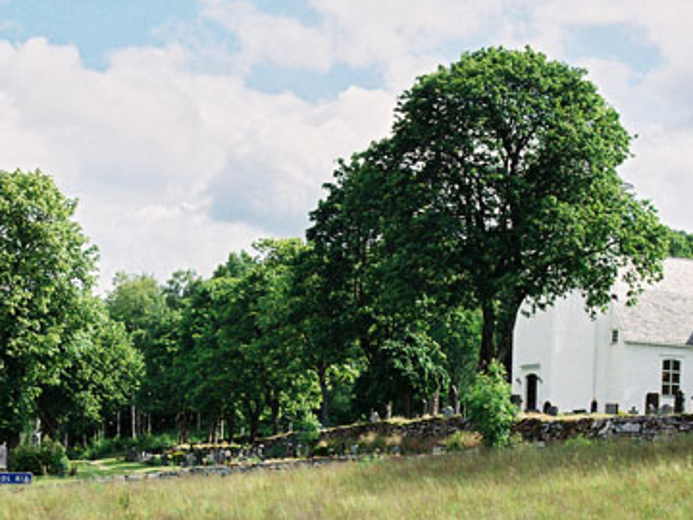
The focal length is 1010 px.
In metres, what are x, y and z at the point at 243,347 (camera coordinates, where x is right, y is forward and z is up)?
(-5.69, 55.64, -4.83)

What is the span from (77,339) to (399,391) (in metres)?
16.0

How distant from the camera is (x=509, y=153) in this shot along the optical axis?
35.7 m

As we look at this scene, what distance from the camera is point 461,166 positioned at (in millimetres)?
36104

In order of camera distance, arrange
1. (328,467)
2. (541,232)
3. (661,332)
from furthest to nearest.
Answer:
(661,332) > (541,232) > (328,467)

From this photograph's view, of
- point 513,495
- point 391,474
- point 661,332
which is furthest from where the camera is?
point 661,332

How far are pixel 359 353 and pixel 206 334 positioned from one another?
18.2 metres

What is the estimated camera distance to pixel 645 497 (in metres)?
16.3

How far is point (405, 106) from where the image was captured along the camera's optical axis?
3689 centimetres

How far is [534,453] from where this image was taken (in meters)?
24.6

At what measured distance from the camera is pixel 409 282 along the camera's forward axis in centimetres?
3532

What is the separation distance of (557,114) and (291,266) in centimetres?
2021

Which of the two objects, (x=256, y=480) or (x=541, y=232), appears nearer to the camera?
(x=256, y=480)

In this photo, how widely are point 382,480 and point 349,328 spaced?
2257 cm

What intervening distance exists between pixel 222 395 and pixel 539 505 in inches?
1845

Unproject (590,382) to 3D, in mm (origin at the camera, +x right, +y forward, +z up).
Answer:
(10852, 45540, -5457)

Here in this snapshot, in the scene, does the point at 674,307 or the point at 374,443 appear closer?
the point at 374,443

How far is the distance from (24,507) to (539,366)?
2950 cm

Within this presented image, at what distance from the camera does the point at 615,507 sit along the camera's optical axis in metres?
15.7

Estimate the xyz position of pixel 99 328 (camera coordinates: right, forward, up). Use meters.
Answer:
(-11.71, 47.49, -3.23)

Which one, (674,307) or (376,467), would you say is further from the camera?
(674,307)

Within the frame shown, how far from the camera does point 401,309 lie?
3727 cm

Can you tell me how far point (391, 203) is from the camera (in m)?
37.3
